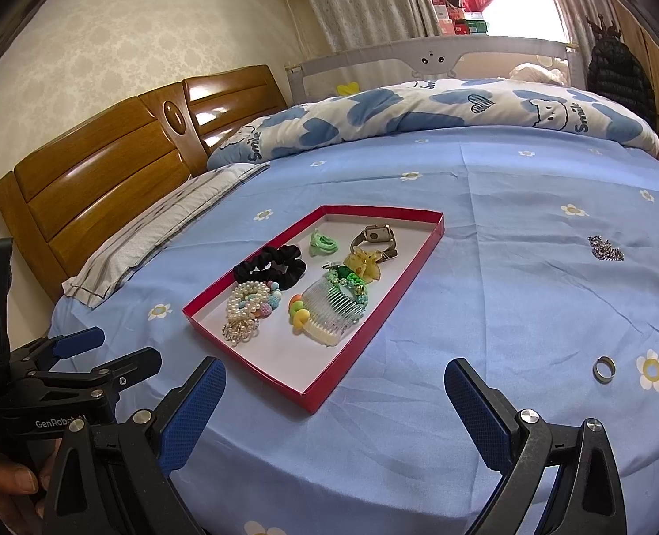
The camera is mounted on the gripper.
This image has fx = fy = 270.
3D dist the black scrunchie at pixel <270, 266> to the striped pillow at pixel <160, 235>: 48.1 centimeters.
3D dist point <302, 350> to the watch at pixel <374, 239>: 18.4 centimeters.
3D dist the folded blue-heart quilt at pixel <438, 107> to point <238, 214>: 71.4 centimeters.
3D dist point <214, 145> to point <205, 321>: 118.4 centimeters.
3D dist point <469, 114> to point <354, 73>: 103.5 centimeters.
